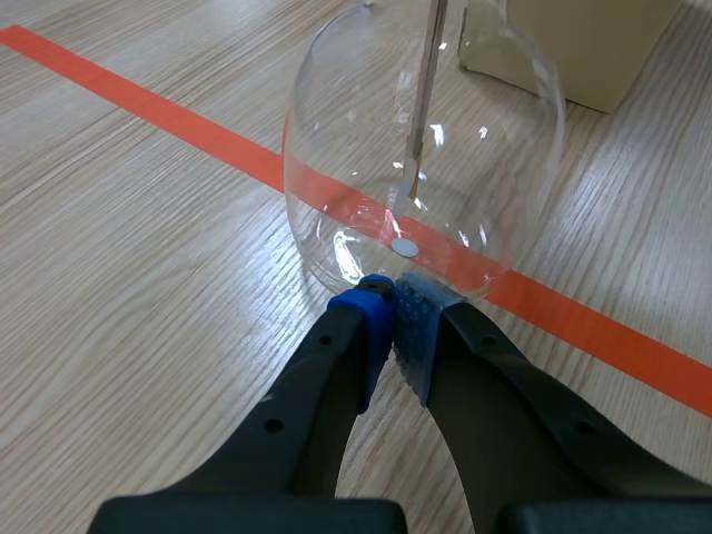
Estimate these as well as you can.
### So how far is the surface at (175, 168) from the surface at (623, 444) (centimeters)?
My estimate is 21.5cm.

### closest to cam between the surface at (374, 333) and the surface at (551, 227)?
The nearer one is the surface at (374, 333).

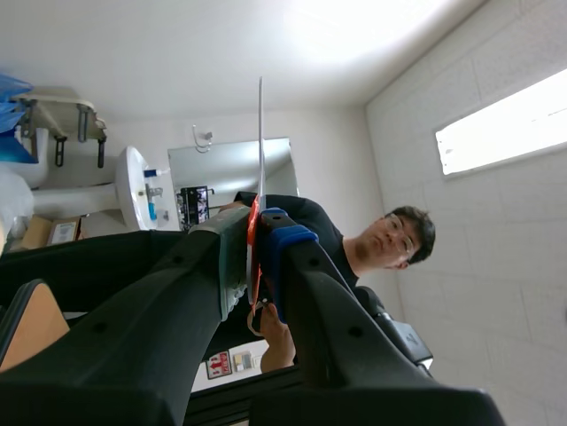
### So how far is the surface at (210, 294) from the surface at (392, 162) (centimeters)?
My estimate is 256.8cm.

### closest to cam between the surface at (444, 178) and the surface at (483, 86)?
The nearer one is the surface at (483, 86).

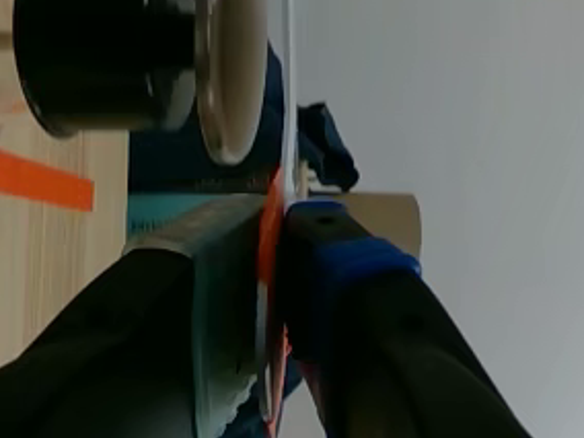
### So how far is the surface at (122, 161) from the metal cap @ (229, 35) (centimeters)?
My estimate is 40.7cm.

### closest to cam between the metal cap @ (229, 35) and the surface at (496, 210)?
The nearer one is the metal cap @ (229, 35).

